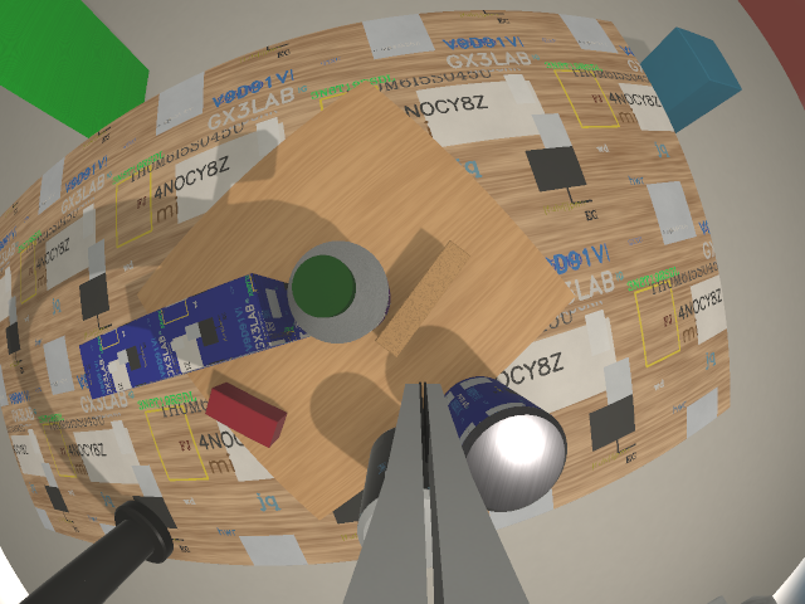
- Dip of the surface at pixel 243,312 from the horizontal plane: 0°
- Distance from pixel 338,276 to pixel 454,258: 11.5 centimetres
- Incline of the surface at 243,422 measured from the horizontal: 0°
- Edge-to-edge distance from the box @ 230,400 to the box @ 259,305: 1.8 centimetres
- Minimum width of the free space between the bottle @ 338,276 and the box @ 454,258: 0.4 centimetres
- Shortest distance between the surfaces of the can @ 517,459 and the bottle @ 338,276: 8.2 centimetres
